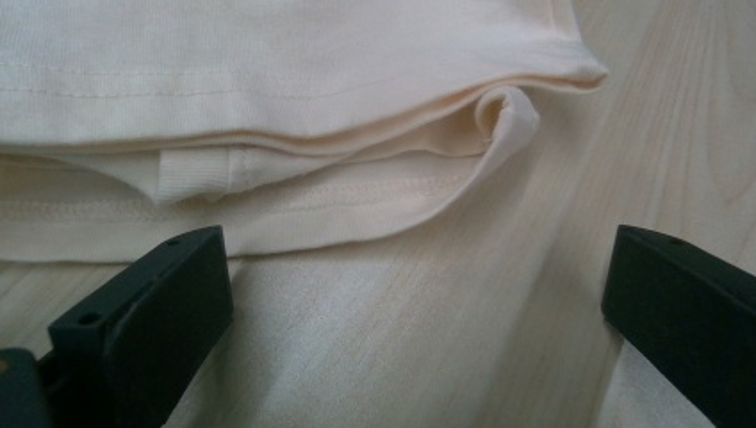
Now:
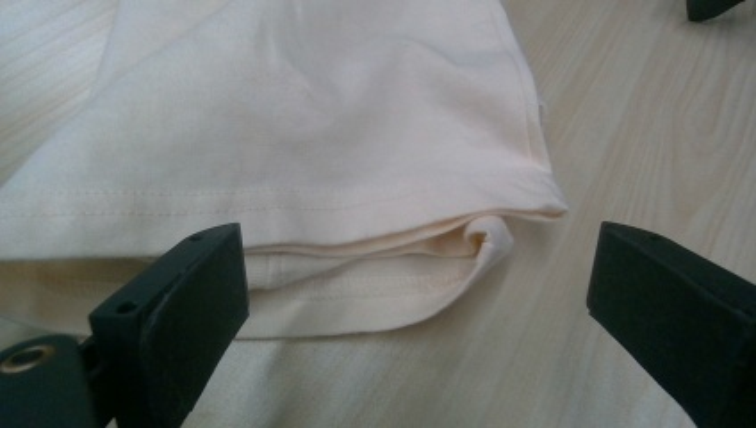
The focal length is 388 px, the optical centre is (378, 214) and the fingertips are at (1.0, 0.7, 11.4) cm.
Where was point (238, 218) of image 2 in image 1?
[186, 102]
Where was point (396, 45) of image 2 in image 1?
out of view
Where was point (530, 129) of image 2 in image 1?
out of view
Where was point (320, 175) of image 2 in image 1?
[292, 58]
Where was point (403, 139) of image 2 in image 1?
[395, 18]
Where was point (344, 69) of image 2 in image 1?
out of view
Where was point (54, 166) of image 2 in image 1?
out of view
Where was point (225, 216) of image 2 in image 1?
[169, 101]
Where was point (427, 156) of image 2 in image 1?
[424, 33]
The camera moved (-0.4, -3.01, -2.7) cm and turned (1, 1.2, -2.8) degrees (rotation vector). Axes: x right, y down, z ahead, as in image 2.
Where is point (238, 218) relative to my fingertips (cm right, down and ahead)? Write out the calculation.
Same point in image 1: (186, 102)
Lens distortion: small
With the camera's turn undone = (186, 102) rotated by (-1, -1.2, 2.8) degrees = (182, 99)
Parallax in y = 99 - 218 = -119 px
Pixels from centre = 99 - 214 = -115 px
Depth = (focal length * move down - pixels from centre * move ahead) / parallax = (388 * (-3.01) - (-115) * (-2.7)) / (-119) = (-1167.88 - 310.5) / (-119) = -1478.38 / (-119) = 12.4 cm
Right of the camera = (x - centre x) * depth / focal length = (238 - 378) * 12.4 / 388 = -4.5 cm
Down from the camera = (y - centre y) * depth / focal length = (218 - 214) * 12.4 / 388 = 0.1 cm
Offset = (right, down, depth) - fingertips = (-4.5, 0.1, 12.4) - (1.0, 0.7, 11.4) = (-5.5, -0.6, 1.0) cm
Would closing now pinch that exact spot? no
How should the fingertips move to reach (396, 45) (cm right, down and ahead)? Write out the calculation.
Same point in image 1: out of view, so can't triangulate
Estimated depth ~ 15.8 cm
Right of the camera = (x - centre x) * depth / focal length = (396 - 378) * 15.8 / 388 = 0.7 cm
Down from the camera = (y - centre y) * depth / focal length = (45 - 214) * 15.8 / 388 = -6.9 cm
Offset = (right, down, depth) - fingertips = (0.7, -6.9, 15.8) - (1.0, 0.7, 11.4) = (-0.3, -7.6, 4.4) cm
Would closing now pinch that exact spot? no
